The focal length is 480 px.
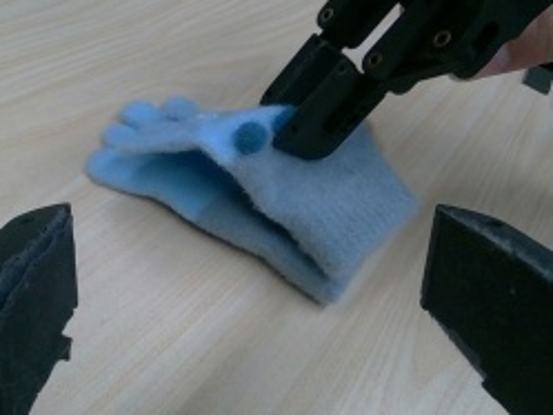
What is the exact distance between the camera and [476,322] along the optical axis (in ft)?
0.289

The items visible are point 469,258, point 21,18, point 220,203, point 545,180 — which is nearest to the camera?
point 469,258

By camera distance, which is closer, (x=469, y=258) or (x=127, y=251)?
(x=469, y=258)

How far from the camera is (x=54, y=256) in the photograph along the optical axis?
0.266 ft

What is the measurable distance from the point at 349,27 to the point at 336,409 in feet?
0.469

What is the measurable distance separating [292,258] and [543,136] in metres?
0.259

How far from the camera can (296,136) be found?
0.592ft

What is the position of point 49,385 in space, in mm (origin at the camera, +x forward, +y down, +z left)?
(144, 56, 71)

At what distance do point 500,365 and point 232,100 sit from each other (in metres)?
0.221

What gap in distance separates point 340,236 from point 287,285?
32 millimetres

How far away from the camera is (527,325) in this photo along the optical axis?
0.078 metres

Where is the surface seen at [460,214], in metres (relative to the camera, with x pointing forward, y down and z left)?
(0.094, 0.001, -0.033)

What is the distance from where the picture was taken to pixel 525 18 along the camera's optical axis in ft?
0.478

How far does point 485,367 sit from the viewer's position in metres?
0.086

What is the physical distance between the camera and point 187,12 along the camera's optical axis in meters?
0.332

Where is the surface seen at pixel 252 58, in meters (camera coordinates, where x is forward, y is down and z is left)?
(0.317, -0.098, 0.017)

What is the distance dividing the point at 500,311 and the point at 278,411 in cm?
10.3

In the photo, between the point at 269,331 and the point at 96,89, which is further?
the point at 96,89

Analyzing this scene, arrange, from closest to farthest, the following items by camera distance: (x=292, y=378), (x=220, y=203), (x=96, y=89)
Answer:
(x=292, y=378) → (x=220, y=203) → (x=96, y=89)

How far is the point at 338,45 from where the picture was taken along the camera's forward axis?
196mm

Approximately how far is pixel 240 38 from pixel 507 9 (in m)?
0.213

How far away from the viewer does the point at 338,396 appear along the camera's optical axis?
0.177m

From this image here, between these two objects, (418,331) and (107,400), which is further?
(418,331)
